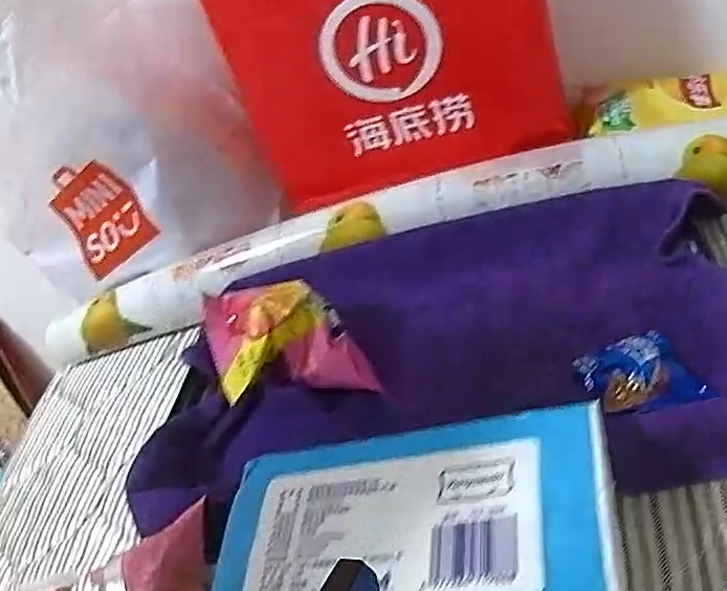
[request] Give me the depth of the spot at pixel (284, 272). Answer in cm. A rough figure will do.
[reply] 47 centimeters
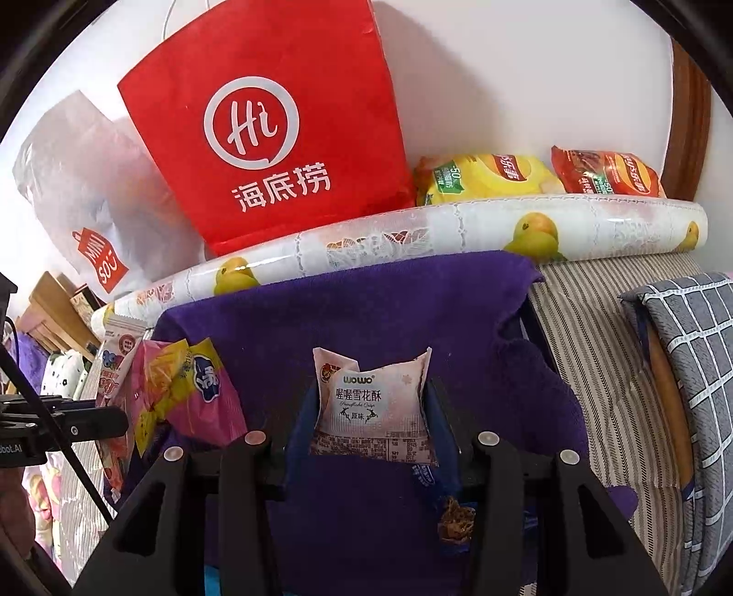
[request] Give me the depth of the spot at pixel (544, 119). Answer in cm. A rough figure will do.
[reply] 24 centimeters
